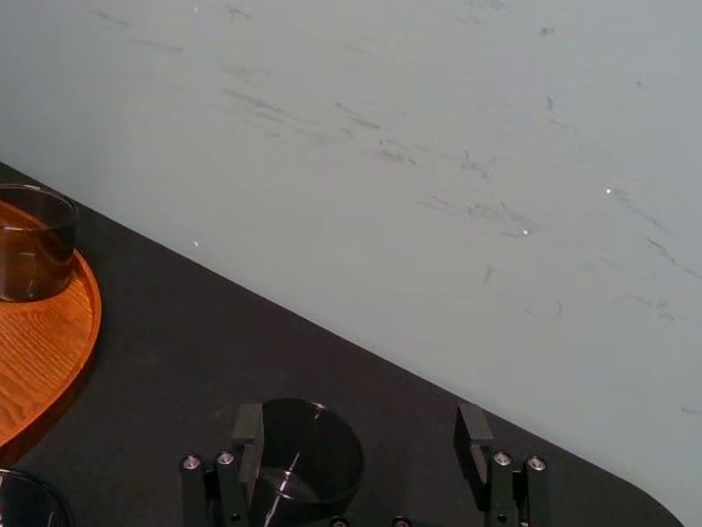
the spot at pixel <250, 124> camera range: 41.7 cm
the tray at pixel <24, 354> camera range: 29.1 cm
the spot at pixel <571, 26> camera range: 32.9 cm
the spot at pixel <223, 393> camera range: 32.9 cm
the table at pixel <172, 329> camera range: 36.9 cm
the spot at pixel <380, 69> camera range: 37.3 cm
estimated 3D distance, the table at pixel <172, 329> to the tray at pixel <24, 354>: 10.1 cm
